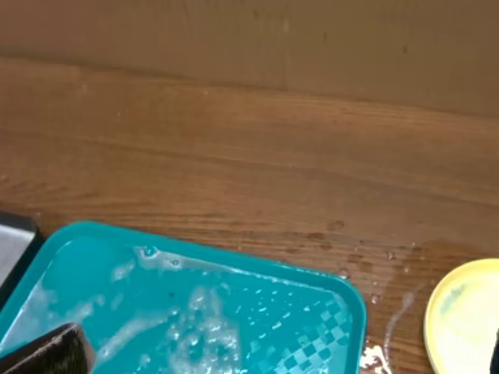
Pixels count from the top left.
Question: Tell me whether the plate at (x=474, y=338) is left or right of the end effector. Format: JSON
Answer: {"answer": "right"}

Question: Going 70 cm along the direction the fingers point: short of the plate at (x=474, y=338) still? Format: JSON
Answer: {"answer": false}

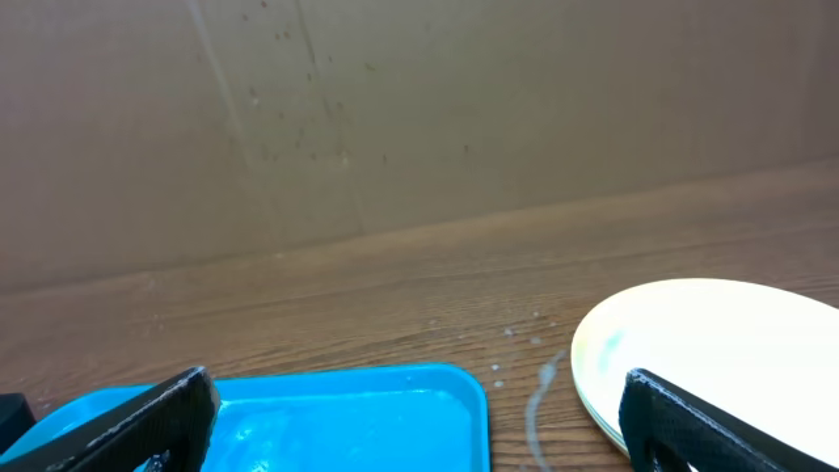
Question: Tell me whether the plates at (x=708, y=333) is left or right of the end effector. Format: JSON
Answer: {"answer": "right"}

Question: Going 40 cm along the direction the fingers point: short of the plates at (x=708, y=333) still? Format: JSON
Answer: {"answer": false}

